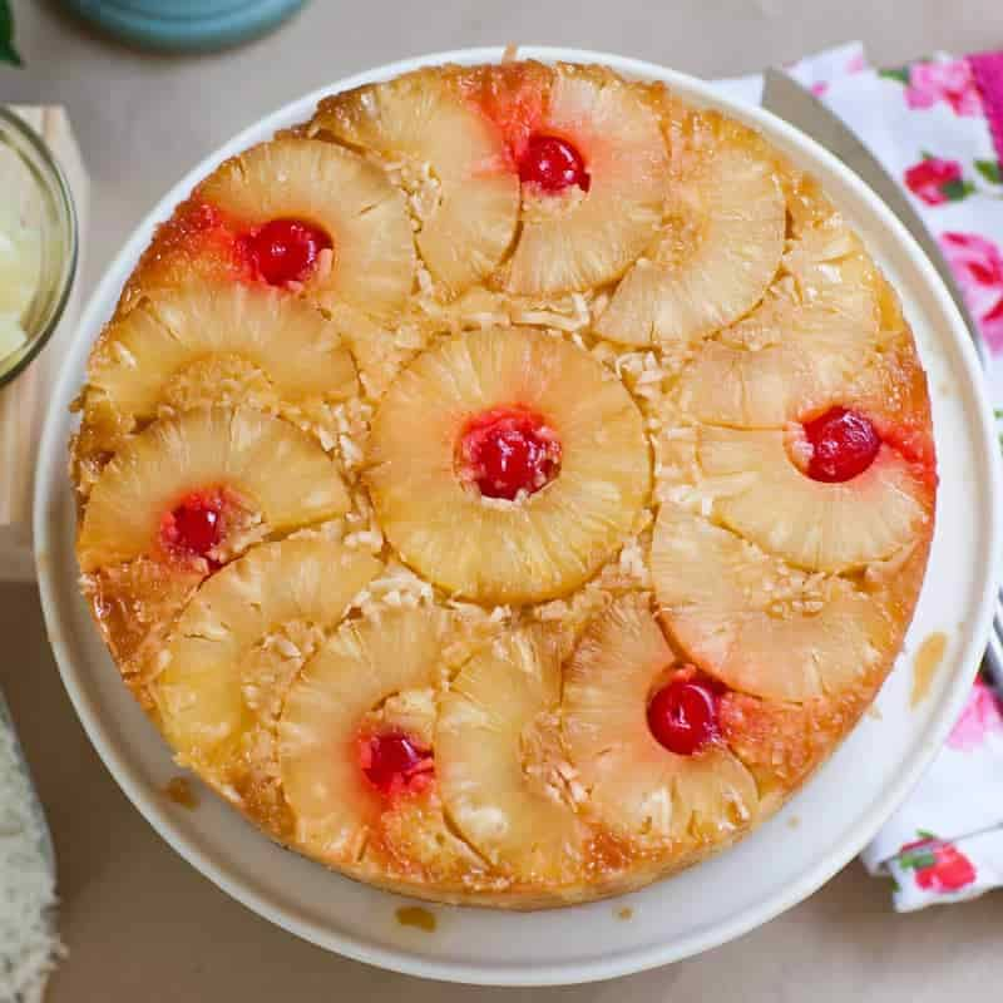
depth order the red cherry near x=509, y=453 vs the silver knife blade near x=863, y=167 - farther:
the silver knife blade
